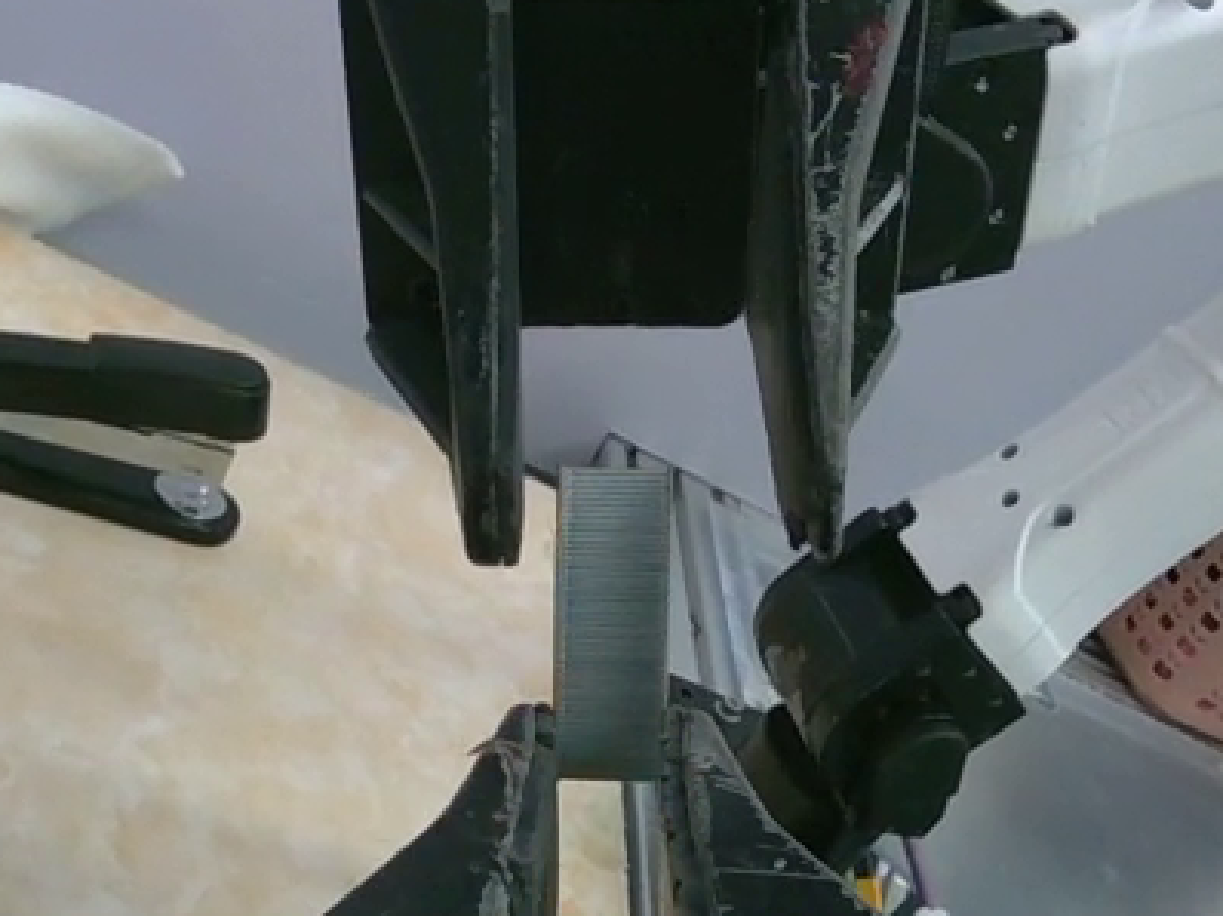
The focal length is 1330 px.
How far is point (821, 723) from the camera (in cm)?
44.1
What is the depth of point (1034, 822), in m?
0.697
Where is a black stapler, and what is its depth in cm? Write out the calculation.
Position in the image: (93, 428)
Endpoints: (13, 492), (54, 340)
Span in the image = sqrt((54 - 13)^2 + (492 - 340)^2) = 157 px
Real span ≈ 5.7 cm
Distance from the camera = focal length * real span / span in the image = 1330 * 5.7 / 157 = 48.3 cm
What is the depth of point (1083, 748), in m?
0.802
